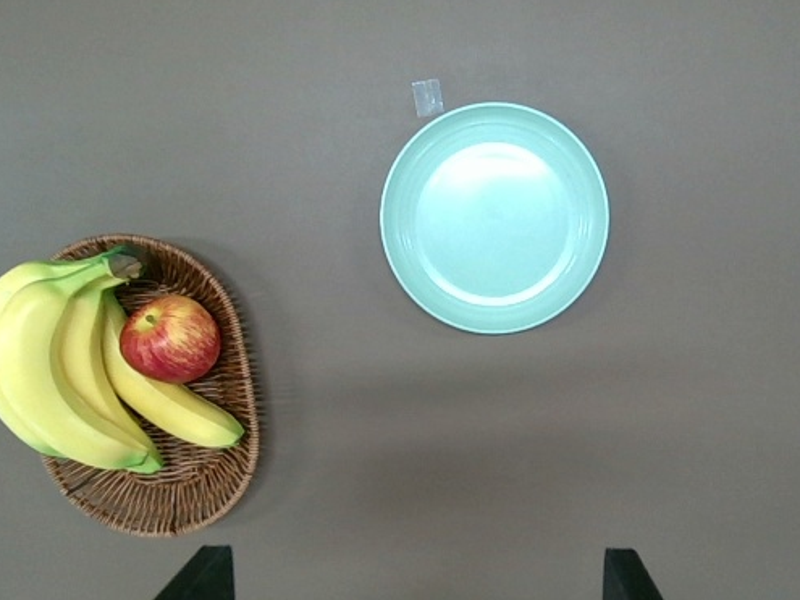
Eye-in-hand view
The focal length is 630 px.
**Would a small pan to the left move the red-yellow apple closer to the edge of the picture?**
No

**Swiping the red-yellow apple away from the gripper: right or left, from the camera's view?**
Left

